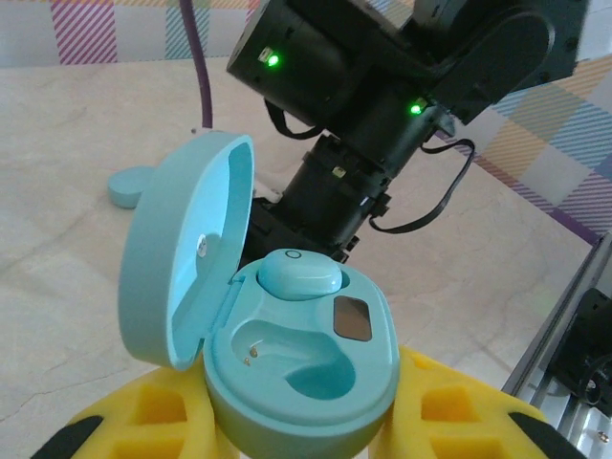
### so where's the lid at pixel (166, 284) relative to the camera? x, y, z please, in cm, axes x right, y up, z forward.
(-2.0, -0.8, 5.5)

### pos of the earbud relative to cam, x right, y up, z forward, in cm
(-0.2, -1.0, 8.9)

